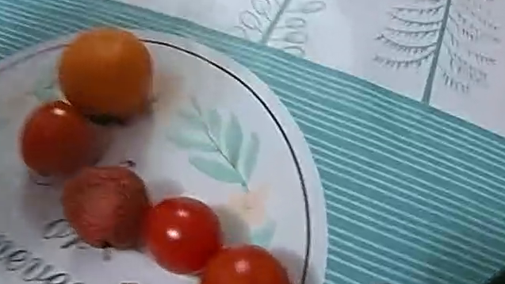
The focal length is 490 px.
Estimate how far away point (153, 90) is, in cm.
21.2
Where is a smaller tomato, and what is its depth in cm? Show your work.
Location: (180, 229)
Opposite edges: (143, 235), (220, 235)
Apparent size = 220 - 143 = 77 px
Physical size ≈ 2.6 cm
Depth = focal length · physical size / apparent size = 490 · 2.6 / 77 = 16.5 cm
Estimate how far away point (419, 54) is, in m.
0.222
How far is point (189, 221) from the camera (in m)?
0.158
